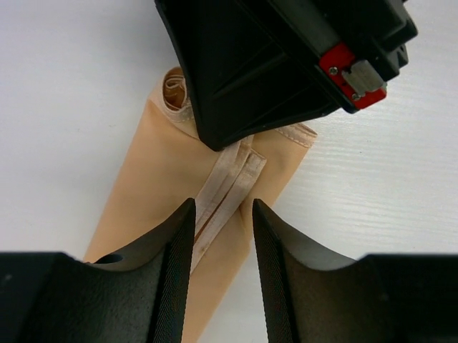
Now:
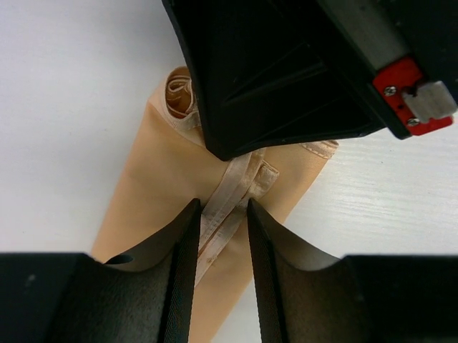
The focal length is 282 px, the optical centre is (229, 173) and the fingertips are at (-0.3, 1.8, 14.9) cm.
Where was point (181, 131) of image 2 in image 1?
[177, 123]
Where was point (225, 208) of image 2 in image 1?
[216, 198]
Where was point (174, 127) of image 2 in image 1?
[170, 119]
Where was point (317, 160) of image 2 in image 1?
[299, 148]
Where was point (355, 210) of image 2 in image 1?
[339, 198]
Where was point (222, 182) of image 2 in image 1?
[213, 172]
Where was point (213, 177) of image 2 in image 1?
[205, 167]
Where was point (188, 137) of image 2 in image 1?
[183, 129]
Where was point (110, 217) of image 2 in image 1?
[109, 212]
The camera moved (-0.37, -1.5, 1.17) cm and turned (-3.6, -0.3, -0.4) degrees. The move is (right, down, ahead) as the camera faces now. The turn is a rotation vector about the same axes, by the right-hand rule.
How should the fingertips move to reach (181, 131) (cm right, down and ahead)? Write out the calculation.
Match in image 1: (177, 123)
Lens distortion: small
Corrected for the turn = (177, 123) rotated by (3.6, 0.3, 0.4) degrees = (178, 104)
Parallax in y = 104 − 131 = -27 px
Pixels from centre = 104 − 173 = -69 px
Depth = (focal length × move down − pixels from centre × move ahead) ÷ parallax = (282 × (-1.5) − (-69) × 1.17) ÷ (-27) = (-423 − (-80.73)) ÷ (-27) = -342.27 ÷ (-27) = 12.7 cm
Right of the camera = (x − centre x) × depth ÷ focal length = (181 − 229) × 12.7 ÷ 282 = -2.2 cm
Down from the camera = (y − centre y) × depth ÷ focal length = (131 − 173) × 12.7 ÷ 282 = -1.9 cm
From the fingertips = (right, down, depth) − fingertips = (-2.2, -1.9, 12.7) − (-0.3, 1.8, 14.9) = (-1.9, -3.7, -2.2) cm
Between the fingers? no
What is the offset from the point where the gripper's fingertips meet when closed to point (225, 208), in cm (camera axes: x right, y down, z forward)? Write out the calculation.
Match in image 1: (216, 198)
Lens distortion: small
Corrected for the turn = (216, 198) rotated by (3.6, 0.3, 0.4) degrees = (217, 180)
Parallax in y = 180 − 208 = -28 px
Pixels from centre = 180 − 173 = 7 px
Depth = (focal length × move down − pixels from centre × move ahead) ÷ parallax = (282 × (-1.5) − 7 × 1.17) ÷ (-28) = (-423 − 8.19) ÷ (-28) = -431.19 ÷ (-28) = 15.4 cm
Right of the camera = (x − centre x) × depth ÷ focal length = (225 − 229) × 15.4 ÷ 282 = -0.2 cm
Down from the camera = (y − centre y) × depth ÷ focal length = (208 − 173) × 15.4 ÷ 282 = 1.9 cm
From the fingertips = (right, down, depth) − fingertips = (-0.2, 1.9, 15.4) − (-0.3, 1.8, 14.9) = (0.1, 0.1, 0.5) cm
Between the fingers? yes
